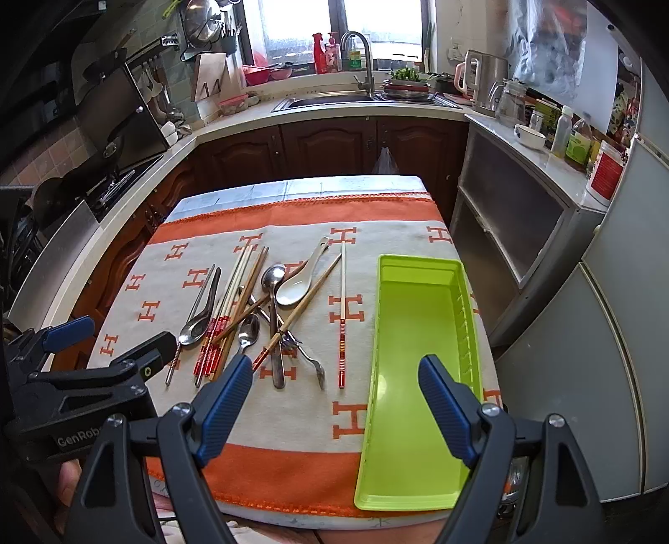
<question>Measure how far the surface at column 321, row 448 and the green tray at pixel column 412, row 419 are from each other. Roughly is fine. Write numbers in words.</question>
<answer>ten centimetres</answer>
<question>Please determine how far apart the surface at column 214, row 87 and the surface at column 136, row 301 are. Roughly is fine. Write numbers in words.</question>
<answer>one hundred twelve centimetres</answer>
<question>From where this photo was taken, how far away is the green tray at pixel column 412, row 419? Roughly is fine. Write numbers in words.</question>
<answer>twenty-four centimetres</answer>
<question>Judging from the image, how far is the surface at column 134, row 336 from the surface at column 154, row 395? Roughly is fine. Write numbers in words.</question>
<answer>thirteen centimetres</answer>
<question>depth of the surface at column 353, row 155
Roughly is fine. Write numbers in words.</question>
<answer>ninety-one centimetres</answer>
